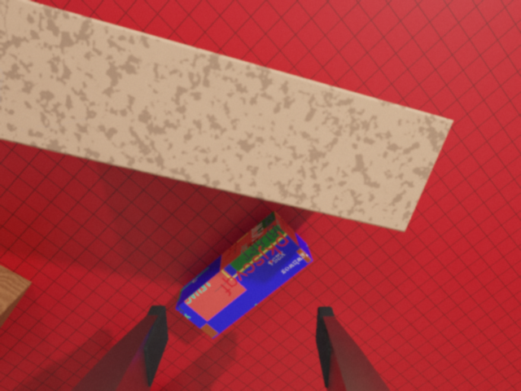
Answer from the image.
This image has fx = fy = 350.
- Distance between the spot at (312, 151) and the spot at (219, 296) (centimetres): 11.5
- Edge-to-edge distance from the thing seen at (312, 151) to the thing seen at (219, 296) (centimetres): 3.0
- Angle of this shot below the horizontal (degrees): 70
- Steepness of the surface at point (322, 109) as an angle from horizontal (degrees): 0
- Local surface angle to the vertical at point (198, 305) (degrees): 90
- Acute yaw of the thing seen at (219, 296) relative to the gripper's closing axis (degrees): 42
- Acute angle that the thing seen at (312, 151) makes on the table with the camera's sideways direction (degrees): 15
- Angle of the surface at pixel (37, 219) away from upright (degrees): 90
